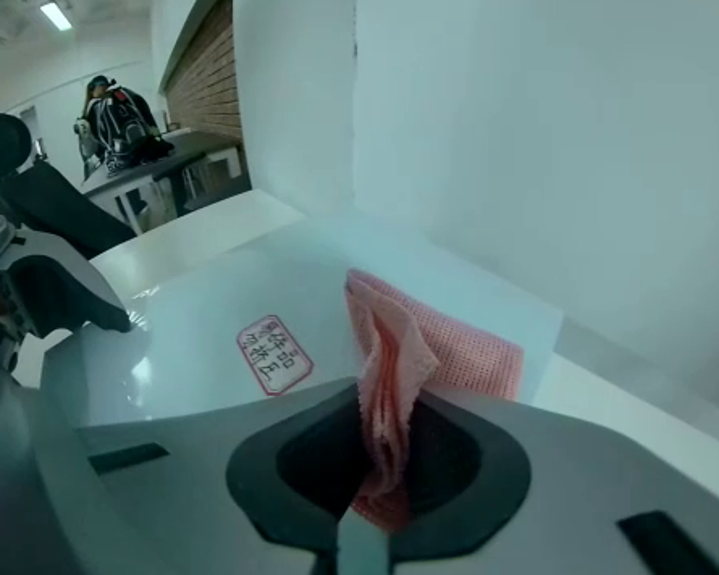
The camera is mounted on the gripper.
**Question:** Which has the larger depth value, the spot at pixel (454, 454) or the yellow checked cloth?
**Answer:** no yellow checked cloth visible

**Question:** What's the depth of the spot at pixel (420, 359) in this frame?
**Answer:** 10.4 centimetres

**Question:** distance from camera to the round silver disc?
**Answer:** not visible

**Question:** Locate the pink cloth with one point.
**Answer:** (398, 383)

